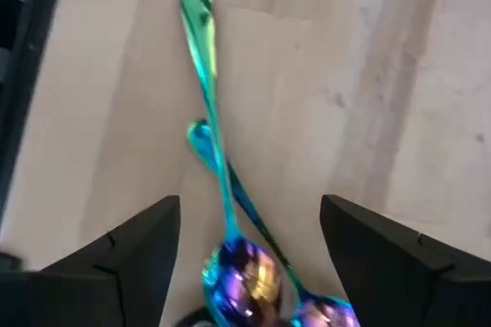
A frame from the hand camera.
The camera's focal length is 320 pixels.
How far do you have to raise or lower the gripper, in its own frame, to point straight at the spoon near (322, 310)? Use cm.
Down by 6.0 centimetres.
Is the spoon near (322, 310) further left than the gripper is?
no
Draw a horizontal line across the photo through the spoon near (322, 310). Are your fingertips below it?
No.
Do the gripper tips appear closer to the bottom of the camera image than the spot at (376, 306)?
No.
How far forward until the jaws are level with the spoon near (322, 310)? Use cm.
1.1 centimetres.
